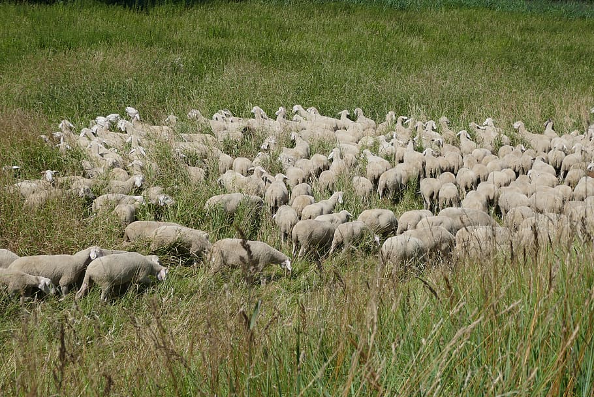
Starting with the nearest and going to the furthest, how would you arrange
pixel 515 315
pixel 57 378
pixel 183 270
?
pixel 57 378 → pixel 515 315 → pixel 183 270

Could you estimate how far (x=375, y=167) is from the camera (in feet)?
46.8

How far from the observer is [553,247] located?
5953mm

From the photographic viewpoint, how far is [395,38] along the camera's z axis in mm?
31828

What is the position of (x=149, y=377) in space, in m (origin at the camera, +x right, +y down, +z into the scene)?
(-0.64, 0.77, 4.85)

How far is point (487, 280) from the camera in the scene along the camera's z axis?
602 centimetres

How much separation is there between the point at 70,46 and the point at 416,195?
12779 mm

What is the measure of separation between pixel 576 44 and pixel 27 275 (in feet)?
98.2

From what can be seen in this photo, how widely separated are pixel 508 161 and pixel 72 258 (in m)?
7.92

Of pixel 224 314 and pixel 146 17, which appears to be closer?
pixel 224 314

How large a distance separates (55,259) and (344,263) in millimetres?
2935

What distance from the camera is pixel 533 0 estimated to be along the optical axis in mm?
56000

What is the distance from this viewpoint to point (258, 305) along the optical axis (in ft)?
12.4

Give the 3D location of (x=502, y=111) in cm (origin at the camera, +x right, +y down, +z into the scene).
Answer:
(376, -159, 2055)

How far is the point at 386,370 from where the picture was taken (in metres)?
4.96

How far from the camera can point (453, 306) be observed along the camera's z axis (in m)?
5.87

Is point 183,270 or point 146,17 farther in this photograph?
point 146,17

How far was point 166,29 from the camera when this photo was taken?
28.9 metres

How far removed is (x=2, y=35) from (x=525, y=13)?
27.2 m

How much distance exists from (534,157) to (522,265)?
10477mm

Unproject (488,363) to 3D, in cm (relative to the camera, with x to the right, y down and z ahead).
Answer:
(81, 70, 475)

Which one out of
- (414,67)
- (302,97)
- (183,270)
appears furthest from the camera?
(414,67)

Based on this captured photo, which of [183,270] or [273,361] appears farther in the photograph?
[183,270]
